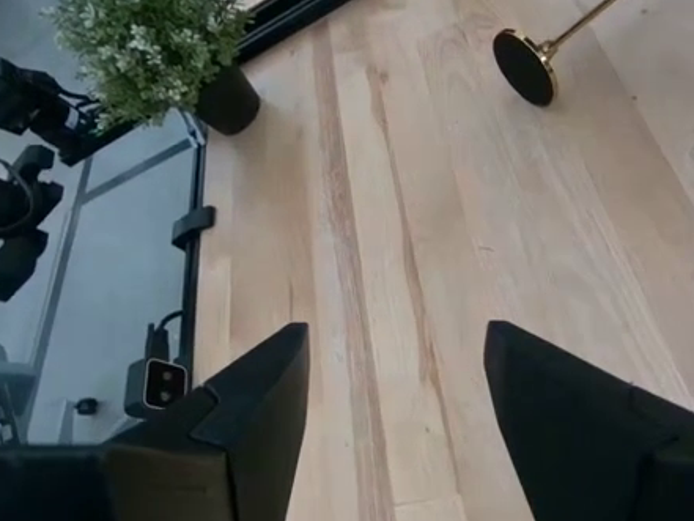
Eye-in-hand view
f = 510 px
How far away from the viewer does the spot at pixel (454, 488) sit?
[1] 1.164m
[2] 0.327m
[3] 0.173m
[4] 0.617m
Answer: [2] 0.327m
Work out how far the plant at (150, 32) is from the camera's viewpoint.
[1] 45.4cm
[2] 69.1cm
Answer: [1] 45.4cm
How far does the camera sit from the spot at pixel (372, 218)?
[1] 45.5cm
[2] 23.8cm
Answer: [1] 45.5cm
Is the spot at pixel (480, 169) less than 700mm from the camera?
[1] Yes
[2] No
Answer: [1] Yes
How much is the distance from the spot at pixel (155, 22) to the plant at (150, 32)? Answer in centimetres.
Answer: 1.9cm.
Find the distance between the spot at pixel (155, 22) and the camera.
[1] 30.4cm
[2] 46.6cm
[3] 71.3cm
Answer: [2] 46.6cm
